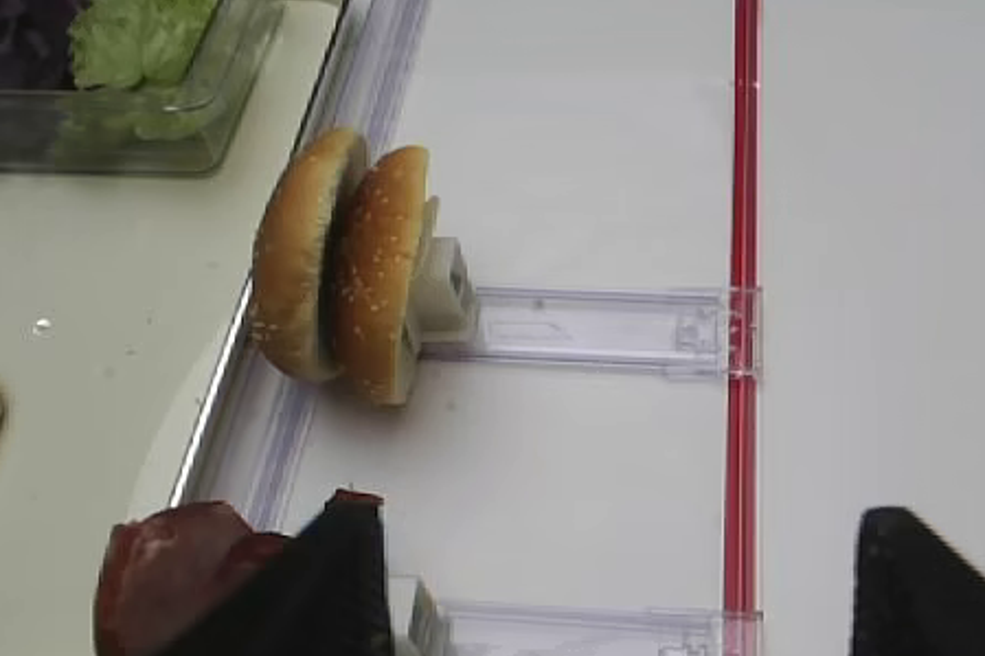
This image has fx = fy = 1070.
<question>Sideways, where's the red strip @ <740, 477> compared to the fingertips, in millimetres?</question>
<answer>43 mm to the right</answer>
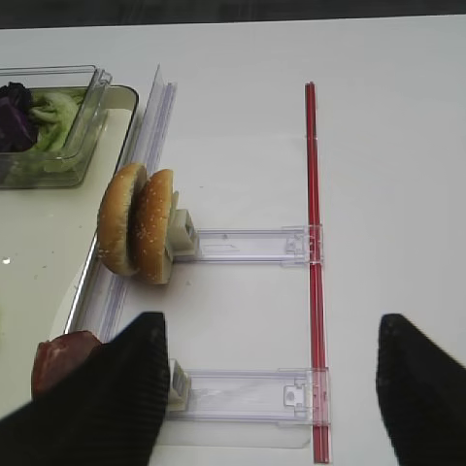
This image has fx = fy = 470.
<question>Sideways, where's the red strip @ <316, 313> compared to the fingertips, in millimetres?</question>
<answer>36 mm to the right</answer>
